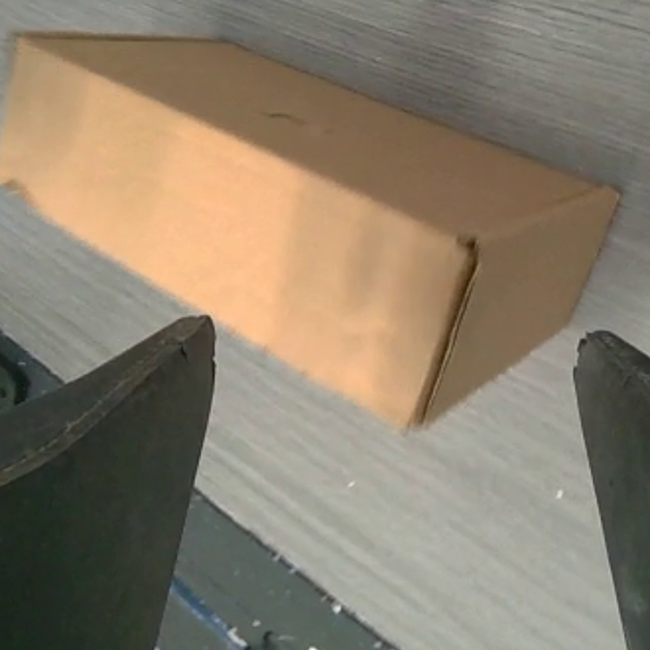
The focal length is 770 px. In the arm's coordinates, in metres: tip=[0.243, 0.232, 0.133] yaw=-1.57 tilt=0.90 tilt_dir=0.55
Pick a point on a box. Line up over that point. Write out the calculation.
Box: at (389, 249)
Spot straight below the gripper: (483, 306)
Gap right in the picture ≈ -0.018 m
Gap up in the picture ≈ 0.013 m
Picture right, in the arm's axes = (cos(yaw), sin(yaw)) = (cos(-1.57), sin(-1.57)) = (0.001, -1.000)
Picture up, in the arm's axes = (-sin(yaw), cos(yaw)) = (1.000, 0.001)
Move = gap right × picture right + gap up × picture up = -0.018 × (0.001, -1.000) + 0.013 × (1.000, 0.001) = (0.013, 0.018) m
Target = tip + move = (0.243, 0.232) + (0.013, 0.018) = (0.256, 0.250) m
Distance to move = √(0.013² + 0.018²) = 0.022 m
Already lined up (within 0.02 m)? 0.022 ≥ 0.02, so no
